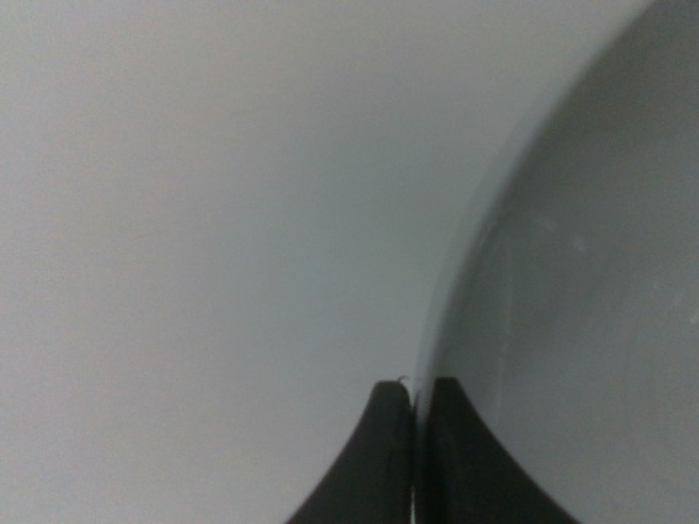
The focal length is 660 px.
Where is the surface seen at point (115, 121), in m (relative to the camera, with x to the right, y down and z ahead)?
(-0.076, -0.046, 0.222)

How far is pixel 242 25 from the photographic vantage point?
228 mm

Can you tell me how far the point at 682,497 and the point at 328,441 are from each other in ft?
0.406

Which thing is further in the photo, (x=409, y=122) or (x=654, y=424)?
(x=409, y=122)

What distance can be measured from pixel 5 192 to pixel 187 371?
81mm

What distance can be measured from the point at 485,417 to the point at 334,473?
0.061 meters

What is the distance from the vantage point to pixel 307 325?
236 millimetres

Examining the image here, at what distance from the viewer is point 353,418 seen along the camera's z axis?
0.788 ft

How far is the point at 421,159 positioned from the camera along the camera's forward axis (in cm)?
24.0

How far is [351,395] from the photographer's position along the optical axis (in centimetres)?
24.0

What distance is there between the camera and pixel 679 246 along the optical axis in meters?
0.135

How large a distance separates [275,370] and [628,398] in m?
0.128

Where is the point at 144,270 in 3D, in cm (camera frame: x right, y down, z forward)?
(-6.8, 0.3, 22.6)

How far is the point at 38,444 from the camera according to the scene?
0.729 feet

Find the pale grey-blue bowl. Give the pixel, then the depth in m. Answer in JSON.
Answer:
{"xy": [658, 277], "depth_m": 0.136}

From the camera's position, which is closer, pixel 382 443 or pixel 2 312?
pixel 382 443

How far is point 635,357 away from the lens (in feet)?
0.457

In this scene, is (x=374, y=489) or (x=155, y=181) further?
(x=155, y=181)
